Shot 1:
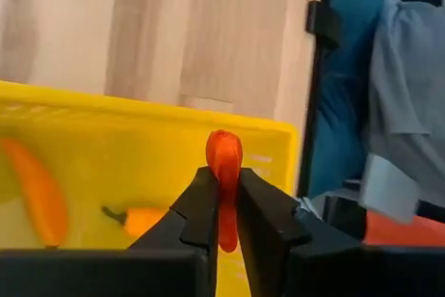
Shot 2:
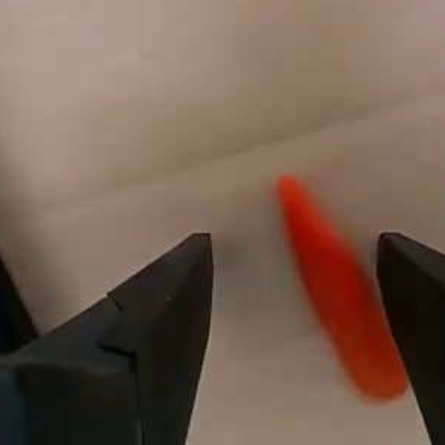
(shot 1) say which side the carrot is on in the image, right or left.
Left
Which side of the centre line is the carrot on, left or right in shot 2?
Right
